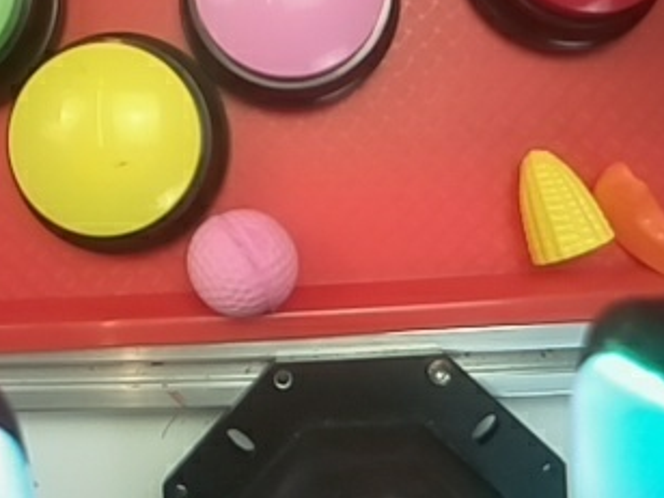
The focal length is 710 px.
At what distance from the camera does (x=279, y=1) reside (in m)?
0.246

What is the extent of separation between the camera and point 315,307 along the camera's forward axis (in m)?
0.280

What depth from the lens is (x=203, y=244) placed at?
25.7 cm

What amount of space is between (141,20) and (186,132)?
0.063 m

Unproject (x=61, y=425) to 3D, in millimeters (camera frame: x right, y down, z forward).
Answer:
(-110, 72, 292)

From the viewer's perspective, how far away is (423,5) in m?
0.281

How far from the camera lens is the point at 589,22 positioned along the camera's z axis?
26.1cm

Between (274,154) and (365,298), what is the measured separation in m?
0.067

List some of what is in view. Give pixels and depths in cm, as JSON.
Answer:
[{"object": "corn", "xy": [563, 208], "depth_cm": 26.5}]

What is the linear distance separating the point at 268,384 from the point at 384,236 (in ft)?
0.242

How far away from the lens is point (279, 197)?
0.284 meters

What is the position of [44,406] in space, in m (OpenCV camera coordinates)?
(-0.117, 0.064, 0.290)

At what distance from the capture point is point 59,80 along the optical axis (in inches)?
9.69

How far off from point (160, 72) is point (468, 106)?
0.123 metres

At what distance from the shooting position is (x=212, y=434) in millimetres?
286
